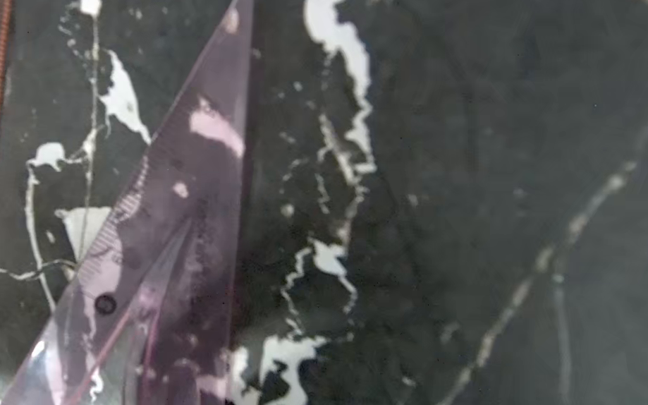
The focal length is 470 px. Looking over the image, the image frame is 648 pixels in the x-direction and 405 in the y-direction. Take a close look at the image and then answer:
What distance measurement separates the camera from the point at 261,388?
87 millimetres

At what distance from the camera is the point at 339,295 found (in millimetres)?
81

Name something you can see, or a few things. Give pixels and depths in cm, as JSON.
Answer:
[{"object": "purple set square", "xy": [180, 195], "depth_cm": 7.7}, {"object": "black marble counter", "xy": [543, 109], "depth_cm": 7.2}]

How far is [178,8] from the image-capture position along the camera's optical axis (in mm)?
69

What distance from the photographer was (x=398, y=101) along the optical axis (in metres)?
0.072

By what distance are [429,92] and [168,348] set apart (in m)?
0.060

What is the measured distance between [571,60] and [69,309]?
3.46 inches

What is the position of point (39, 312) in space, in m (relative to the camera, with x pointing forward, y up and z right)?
(0.085, -0.021, -0.057)

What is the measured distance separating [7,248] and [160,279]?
33 mm

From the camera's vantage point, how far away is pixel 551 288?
0.079 metres

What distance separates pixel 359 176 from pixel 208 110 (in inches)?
0.98

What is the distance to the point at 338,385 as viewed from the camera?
0.280 feet

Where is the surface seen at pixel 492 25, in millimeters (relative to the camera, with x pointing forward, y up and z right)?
(70, 22, 20)

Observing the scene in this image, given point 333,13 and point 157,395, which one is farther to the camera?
point 157,395

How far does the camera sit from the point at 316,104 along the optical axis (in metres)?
0.073

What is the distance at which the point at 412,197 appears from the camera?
76mm
